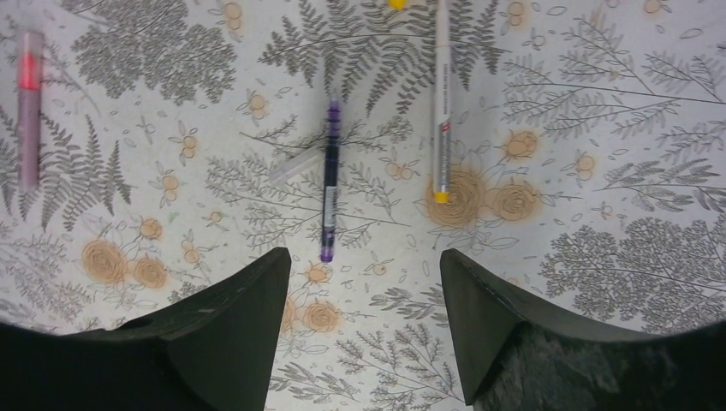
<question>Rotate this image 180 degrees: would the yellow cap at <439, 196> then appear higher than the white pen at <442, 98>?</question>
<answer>yes</answer>
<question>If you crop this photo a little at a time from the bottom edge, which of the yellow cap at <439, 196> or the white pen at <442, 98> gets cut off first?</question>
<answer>the yellow cap</answer>
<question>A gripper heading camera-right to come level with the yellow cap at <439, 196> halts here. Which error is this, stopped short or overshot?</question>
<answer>stopped short</answer>
